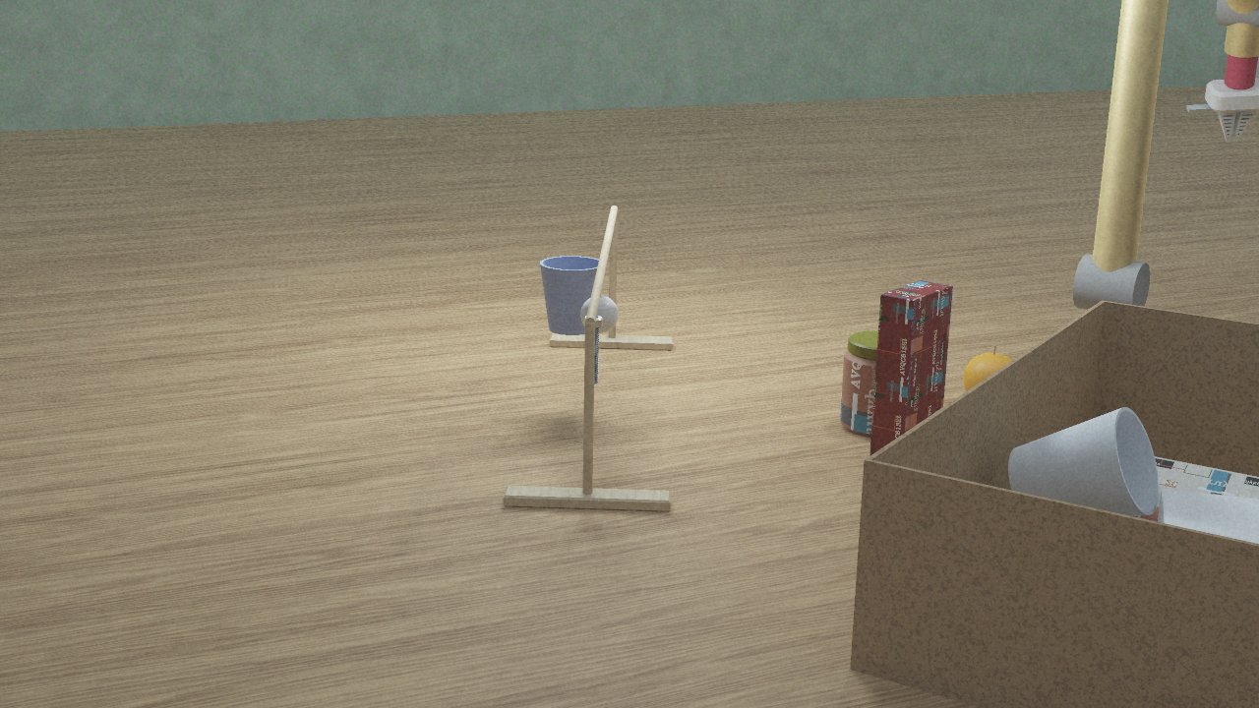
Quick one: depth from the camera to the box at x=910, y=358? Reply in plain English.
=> That's 1.58 m.
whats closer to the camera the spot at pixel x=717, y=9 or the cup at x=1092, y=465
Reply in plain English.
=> The nearer one is the cup at x=1092, y=465.
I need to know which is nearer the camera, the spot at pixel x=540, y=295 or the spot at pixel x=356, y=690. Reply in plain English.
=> It's the spot at pixel x=356, y=690.
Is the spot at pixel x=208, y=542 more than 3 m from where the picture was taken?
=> no
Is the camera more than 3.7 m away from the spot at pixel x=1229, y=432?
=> no
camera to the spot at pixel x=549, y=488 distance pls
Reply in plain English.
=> 1.53 m or so.
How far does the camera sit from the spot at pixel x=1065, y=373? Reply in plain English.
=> Looks like 1.56 m.
